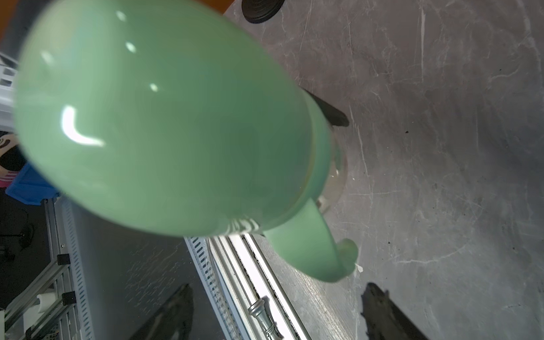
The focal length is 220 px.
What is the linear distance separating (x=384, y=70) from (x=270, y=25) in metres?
0.285

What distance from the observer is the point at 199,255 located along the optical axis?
46.4 cm

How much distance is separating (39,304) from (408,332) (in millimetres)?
954

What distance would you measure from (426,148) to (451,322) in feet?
0.715

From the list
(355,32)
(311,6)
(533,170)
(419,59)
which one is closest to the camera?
(533,170)

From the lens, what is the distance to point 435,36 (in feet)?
1.183

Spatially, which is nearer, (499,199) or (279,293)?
(499,199)

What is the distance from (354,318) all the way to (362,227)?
0.122 meters

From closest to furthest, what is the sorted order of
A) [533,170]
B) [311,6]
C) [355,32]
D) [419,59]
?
[533,170] < [419,59] < [355,32] < [311,6]

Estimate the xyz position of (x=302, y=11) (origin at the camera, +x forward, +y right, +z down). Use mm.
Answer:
(491, 67, -327)

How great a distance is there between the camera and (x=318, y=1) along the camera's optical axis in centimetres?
47.7

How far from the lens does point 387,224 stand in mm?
333

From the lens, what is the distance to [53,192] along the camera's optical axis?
2.438 feet

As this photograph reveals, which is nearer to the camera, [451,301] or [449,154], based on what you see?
[451,301]

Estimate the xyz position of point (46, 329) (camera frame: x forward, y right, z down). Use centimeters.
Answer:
(61.0, -60.0, 39.7)

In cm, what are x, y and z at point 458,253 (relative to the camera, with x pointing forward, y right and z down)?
(29.1, 24.7, 10.3)

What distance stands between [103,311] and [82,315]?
77mm

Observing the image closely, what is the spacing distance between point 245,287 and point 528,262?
398 millimetres

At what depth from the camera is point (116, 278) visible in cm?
55.2

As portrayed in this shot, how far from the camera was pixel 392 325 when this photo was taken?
0.070 metres

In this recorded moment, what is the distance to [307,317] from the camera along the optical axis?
0.354m

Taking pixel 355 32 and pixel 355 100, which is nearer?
pixel 355 100

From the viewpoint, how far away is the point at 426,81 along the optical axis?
35.2 centimetres
